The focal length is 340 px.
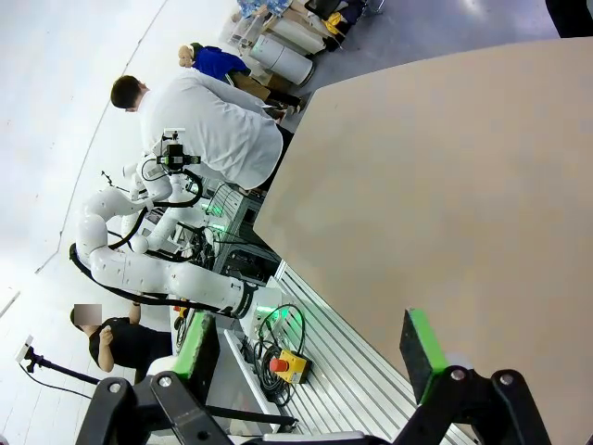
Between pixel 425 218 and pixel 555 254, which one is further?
pixel 425 218

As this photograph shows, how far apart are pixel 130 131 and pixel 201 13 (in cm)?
152.3

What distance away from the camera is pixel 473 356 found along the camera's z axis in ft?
1.21

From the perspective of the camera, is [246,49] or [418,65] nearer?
[418,65]

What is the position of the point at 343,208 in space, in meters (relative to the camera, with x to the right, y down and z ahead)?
(0.107, -0.049, 0.772)

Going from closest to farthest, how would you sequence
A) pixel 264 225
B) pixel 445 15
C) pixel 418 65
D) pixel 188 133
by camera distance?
pixel 418 65
pixel 264 225
pixel 188 133
pixel 445 15

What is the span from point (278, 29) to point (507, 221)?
334.8cm

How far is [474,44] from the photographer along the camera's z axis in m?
1.69

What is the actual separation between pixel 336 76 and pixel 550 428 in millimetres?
3622

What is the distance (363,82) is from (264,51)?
2.75 m

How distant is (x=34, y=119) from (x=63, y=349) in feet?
8.01

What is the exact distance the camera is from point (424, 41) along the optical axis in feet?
7.15

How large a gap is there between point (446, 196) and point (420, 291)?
0.16m

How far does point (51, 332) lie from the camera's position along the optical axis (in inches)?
90.23

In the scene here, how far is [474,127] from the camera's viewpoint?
1.624 ft

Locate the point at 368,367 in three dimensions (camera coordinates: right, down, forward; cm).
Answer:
(16.2, 31.5, 70.7)

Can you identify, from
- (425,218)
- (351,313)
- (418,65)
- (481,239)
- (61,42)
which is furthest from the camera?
(61,42)

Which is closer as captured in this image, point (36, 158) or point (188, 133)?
point (188, 133)

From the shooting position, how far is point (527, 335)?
0.32 m

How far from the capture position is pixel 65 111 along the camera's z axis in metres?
2.83

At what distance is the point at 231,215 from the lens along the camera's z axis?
209.4cm

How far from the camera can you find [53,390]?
1.80 metres

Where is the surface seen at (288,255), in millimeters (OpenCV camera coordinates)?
(-24, 72, 927)
